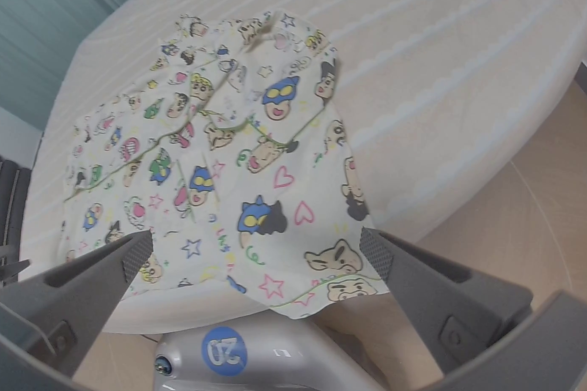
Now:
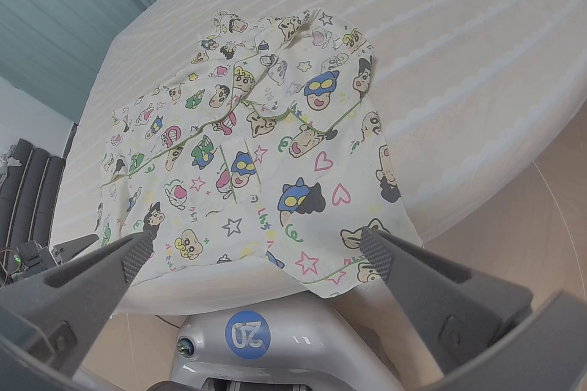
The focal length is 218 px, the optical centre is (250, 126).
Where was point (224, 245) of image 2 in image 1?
[184, 268]
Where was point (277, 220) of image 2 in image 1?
[237, 241]
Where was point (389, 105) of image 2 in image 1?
[355, 112]
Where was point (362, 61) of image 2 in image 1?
[324, 64]
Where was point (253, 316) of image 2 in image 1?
[228, 333]
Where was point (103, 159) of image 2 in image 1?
[65, 173]
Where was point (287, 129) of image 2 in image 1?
[246, 141]
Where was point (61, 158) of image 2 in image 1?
[30, 171]
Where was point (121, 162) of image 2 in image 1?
[81, 175]
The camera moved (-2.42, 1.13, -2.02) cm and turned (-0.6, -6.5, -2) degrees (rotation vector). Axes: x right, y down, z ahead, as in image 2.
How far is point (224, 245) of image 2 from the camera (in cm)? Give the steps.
Match in image 1: (184, 268)
Lens distortion: too large to triangulate
Depth by eye: about 24.6 cm
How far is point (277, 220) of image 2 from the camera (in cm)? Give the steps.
Match in image 1: (237, 241)
Lens distortion: too large to triangulate
Depth by eye: about 22.9 cm
